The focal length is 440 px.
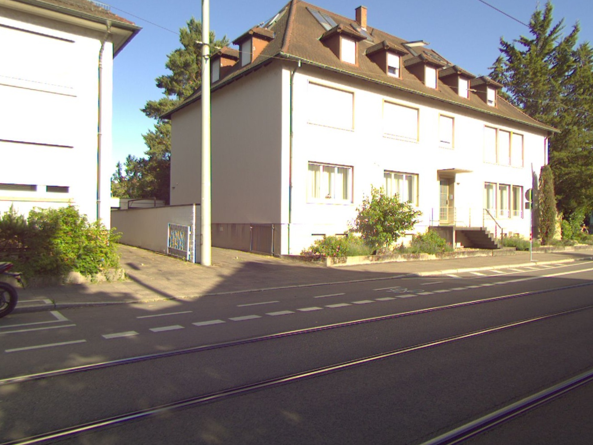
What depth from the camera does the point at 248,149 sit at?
734 inches

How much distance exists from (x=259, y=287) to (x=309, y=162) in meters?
8.65

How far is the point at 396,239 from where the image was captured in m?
21.4

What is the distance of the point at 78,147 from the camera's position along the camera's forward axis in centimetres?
1240

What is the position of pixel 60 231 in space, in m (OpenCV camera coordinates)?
(-5.74, 0.21, 10.39)

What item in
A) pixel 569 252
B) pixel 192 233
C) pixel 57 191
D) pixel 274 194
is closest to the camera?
pixel 57 191

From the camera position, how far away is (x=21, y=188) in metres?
11.6

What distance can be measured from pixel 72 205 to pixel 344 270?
8412mm

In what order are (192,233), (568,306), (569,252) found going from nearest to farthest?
(568,306) < (192,233) < (569,252)

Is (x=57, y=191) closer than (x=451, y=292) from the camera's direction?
No

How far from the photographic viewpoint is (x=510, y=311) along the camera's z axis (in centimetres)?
788

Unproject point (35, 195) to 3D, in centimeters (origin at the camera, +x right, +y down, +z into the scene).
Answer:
(-718, -71, 1169)

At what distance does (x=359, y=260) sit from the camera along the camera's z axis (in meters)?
17.0

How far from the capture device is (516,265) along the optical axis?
17.6 meters

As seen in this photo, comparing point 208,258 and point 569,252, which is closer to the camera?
point 208,258

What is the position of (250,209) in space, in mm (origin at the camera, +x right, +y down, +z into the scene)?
(-1986, -532, 18549)

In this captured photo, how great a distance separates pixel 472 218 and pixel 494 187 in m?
2.86

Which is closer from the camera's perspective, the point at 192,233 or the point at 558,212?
the point at 192,233

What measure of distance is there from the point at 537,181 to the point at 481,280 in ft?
65.9

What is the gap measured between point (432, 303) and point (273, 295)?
3248mm

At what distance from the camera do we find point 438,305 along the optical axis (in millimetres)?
8319

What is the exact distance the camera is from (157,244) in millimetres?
16991

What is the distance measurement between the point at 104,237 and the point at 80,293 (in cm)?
255
